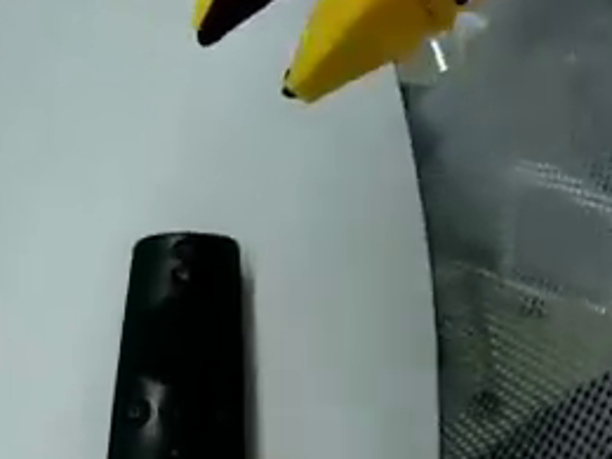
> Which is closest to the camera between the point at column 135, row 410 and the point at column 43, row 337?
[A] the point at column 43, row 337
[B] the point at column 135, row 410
B
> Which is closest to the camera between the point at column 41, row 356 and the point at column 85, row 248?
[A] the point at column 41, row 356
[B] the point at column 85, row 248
A
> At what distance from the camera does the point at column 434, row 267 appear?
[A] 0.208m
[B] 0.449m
A
